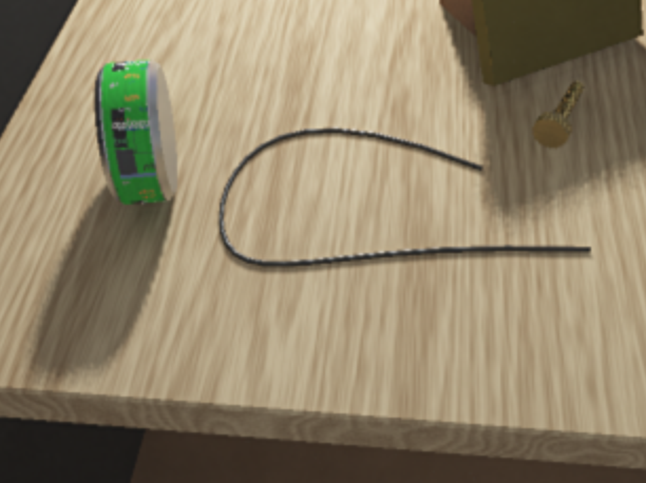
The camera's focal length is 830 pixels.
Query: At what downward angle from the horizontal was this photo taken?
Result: Roughly 48 deg.
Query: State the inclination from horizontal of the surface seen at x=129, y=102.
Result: Roughly 27 deg.
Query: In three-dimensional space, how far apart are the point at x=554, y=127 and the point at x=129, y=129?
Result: Roughly 268mm.
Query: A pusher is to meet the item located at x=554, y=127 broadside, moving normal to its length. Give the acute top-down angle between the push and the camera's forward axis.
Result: Roughly 60 deg.
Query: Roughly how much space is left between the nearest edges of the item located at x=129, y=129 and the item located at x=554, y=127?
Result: Roughly 234mm.
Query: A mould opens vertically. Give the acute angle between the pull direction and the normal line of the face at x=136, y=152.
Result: Roughly 66 deg.
